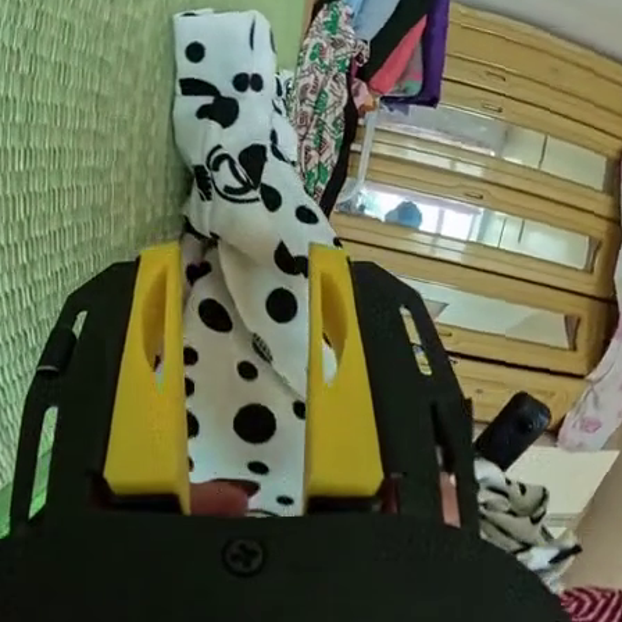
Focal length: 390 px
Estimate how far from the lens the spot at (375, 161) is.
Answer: 159.2 centimeters
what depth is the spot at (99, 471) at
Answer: 6.1 centimeters
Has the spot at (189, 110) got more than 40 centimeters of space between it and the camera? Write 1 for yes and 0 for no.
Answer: 0
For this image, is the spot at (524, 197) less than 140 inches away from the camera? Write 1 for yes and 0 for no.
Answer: 1
